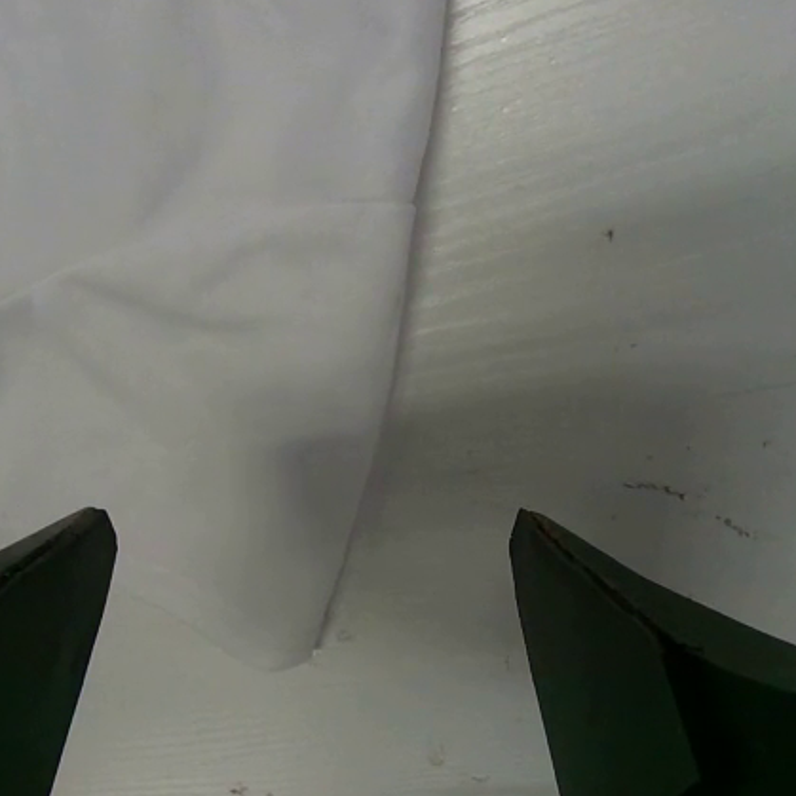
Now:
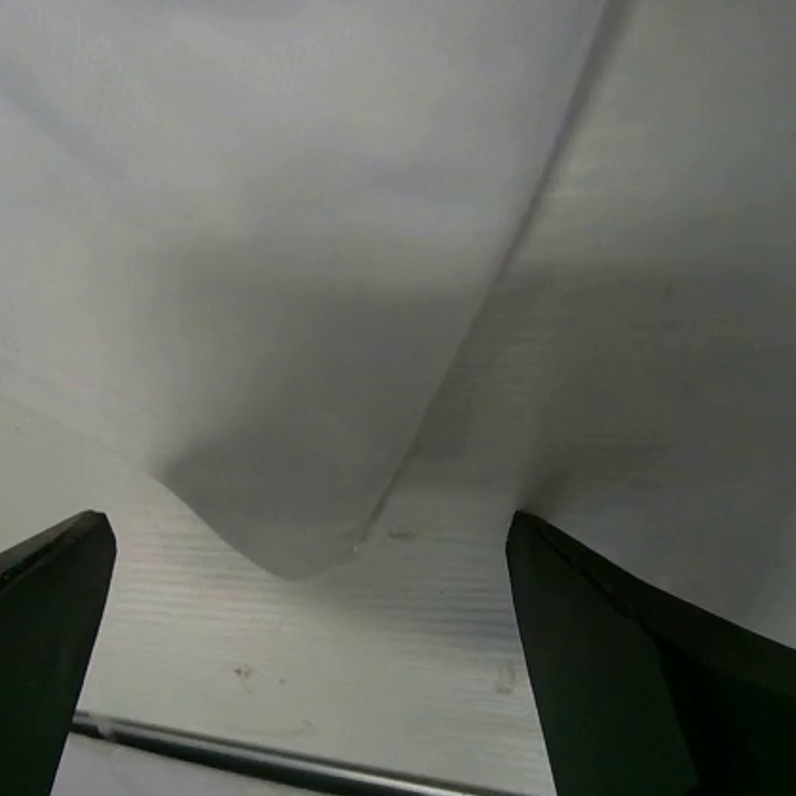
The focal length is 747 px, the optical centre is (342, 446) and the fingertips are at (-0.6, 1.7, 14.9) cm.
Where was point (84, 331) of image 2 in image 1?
[130, 515]
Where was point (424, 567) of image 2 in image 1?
[367, 662]
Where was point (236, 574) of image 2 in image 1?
[231, 694]
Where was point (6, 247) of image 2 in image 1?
[82, 466]
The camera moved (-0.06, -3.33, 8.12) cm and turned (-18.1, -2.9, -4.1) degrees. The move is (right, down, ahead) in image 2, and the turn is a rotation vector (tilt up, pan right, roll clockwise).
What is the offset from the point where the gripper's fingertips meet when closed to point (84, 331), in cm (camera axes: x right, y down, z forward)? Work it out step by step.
In image 1: (130, 515)
Lens distortion: small
Without the rotation = (130, 515) rotated by (18.1, 2.9, 4.1) degrees = (170, 262)
Shift in x = 170 - 84 = 86 px
Pixels from centre = 170 - 342 = -172 px
Depth = (focal length * move right - pixels from centre * move ahead) / shift = (747 * (-0.06) - (-172) * 8.12) / 86 = (-44.82 - (-1396.64)) / 86 = 1351.82 / 86 = 15.7 cm
Right of the camera = (x - centre x) * depth / focal length = (84 - 342) * 15.7 / 747 = -5.4 cm
Down from the camera = (y - centre y) * depth / focal length = (331 - 446) * 15.7 / 747 = -2.4 cm
From the fingertips = (right, down, depth) - fingertips = (-5.4, -2.4, 15.7) - (-0.6, 1.7, 14.9) = (-4.8, -4.1, 0.8) cm
Between the fingers? no
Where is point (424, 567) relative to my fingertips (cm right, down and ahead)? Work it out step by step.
In image 1: (367, 662)
Lens distortion: small
Without the rotation = (367, 662) rotated by (18.1, 2.9, 4.1) degrees = (397, 423)
Shift in y = 423 - 567 = -144 px
Pixels from centre = 423 - 446 = -23 px
Depth = (focal length * move down - pixels from centre * move ahead) / shift = (747 * (-3.33) - (-23) * 8.12) / (-144) = (-2487.51 - (-186.76)) / (-144) = -2300.75 / (-144) = 16.0 cm
Right of the camera = (x - centre x) * depth / focal length = (424 - 342) * 16.0 / 747 = 1.8 cm
Down from the camera = (y - centre y) * depth / focal length = (567 - 446) * 16.0 / 747 = 2.6 cm
From the fingertips = (right, down, depth) - fingertips = (1.8, 2.6, 16.0) - (-0.6, 1.7, 14.9) = (2.4, 0.9, 1.1) cm
Between the fingers? maybe
